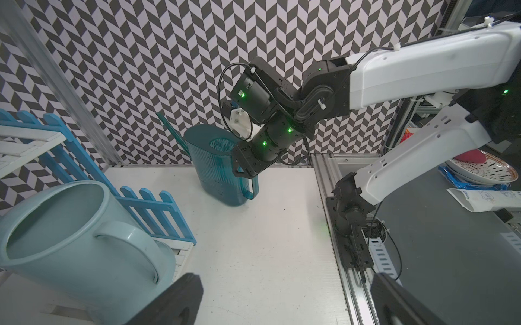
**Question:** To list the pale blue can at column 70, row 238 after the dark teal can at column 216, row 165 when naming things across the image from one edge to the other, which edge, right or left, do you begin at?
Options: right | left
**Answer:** right

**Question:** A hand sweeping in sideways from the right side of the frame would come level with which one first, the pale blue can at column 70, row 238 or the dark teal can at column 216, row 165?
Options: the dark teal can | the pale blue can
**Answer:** the dark teal can

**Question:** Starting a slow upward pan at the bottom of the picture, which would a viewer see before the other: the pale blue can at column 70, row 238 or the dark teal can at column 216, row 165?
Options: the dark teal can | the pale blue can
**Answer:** the pale blue can

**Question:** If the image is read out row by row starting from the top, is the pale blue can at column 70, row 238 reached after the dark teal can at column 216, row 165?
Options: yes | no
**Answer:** yes

